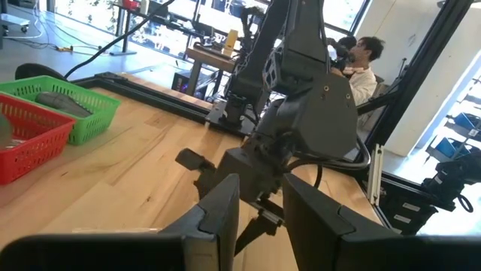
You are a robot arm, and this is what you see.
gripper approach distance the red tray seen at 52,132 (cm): 20.1
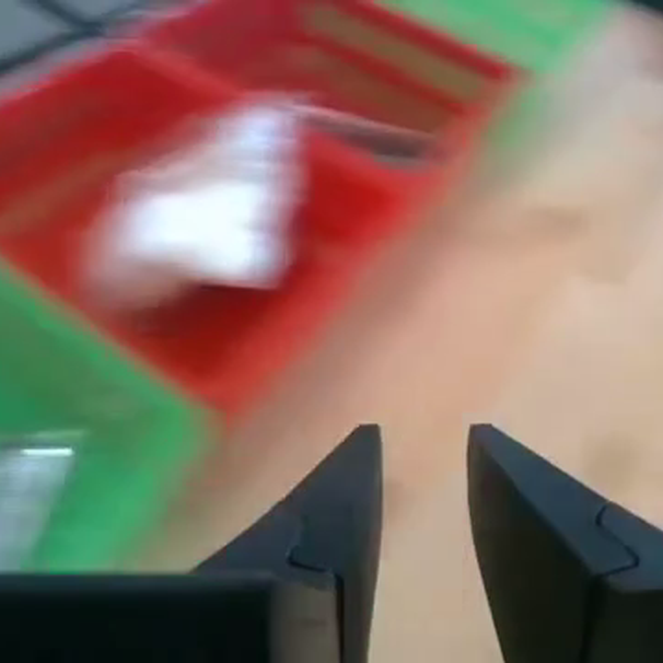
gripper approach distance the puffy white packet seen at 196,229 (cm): 10.5
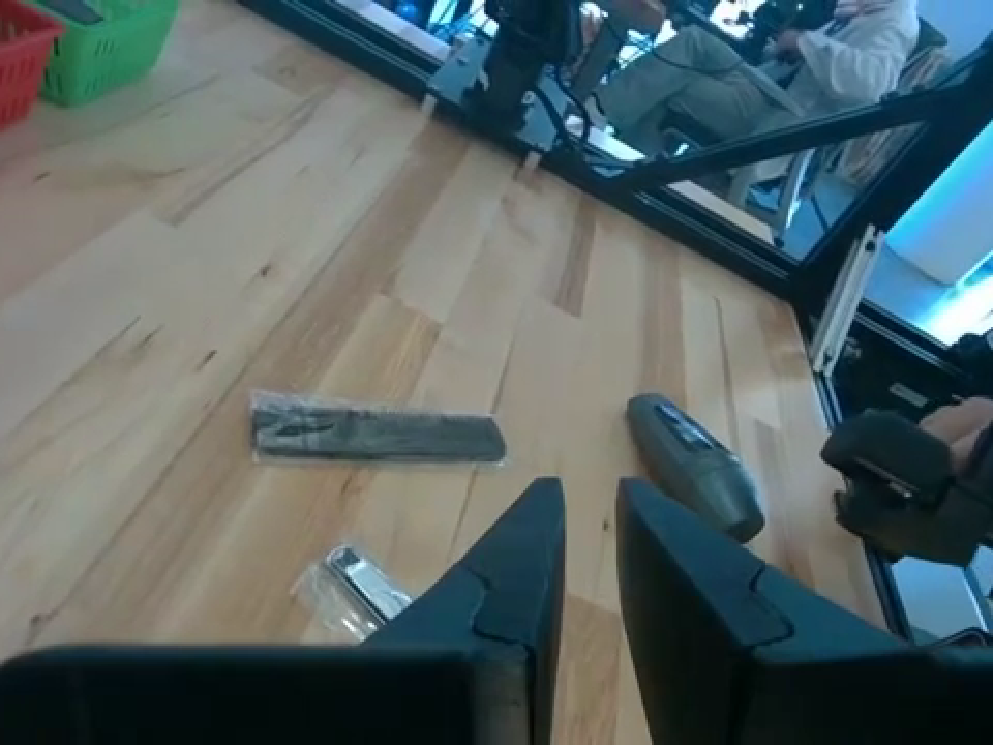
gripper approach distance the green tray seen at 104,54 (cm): 33.3
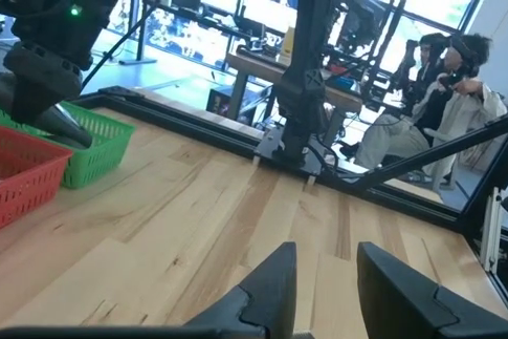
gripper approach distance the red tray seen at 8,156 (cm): 25.1
